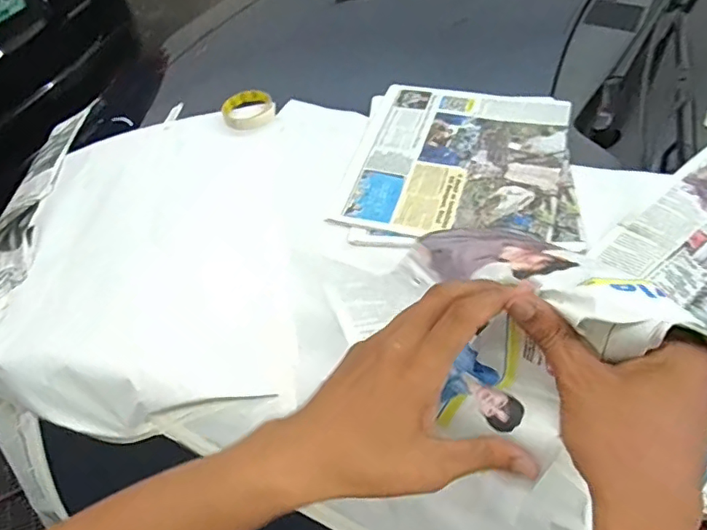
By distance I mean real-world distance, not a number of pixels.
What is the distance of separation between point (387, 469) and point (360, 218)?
0.428m

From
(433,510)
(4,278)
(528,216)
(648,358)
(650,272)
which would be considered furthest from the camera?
(4,278)

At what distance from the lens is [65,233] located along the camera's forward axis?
0.813m

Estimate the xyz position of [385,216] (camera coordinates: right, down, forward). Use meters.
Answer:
(0.041, -0.064, 0.712)

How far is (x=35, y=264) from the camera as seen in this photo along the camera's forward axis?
0.778 meters

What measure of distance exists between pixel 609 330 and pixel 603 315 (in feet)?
0.038

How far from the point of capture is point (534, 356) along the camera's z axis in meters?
0.358

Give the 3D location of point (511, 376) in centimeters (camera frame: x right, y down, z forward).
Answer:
(10.6, 7.6, 37.3)

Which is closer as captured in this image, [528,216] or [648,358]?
[648,358]

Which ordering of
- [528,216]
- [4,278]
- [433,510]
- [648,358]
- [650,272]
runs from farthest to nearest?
[4,278] → [528,216] → [650,272] → [433,510] → [648,358]

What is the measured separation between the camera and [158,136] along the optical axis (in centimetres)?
88.7

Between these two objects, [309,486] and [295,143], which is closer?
[309,486]

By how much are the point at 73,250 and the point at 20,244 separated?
0.426ft

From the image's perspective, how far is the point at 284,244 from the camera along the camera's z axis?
706mm

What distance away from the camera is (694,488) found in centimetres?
28.9

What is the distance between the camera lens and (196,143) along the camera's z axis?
85.9 cm

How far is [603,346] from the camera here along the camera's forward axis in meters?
0.315

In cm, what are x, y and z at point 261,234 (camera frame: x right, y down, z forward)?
(-12.5, -4.1, 72.1)

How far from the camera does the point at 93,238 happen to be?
2.589ft

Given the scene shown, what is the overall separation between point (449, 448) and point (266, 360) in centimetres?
32.1

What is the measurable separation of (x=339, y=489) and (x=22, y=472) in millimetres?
635

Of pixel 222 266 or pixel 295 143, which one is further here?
pixel 295 143

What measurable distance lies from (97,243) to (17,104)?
1520 millimetres
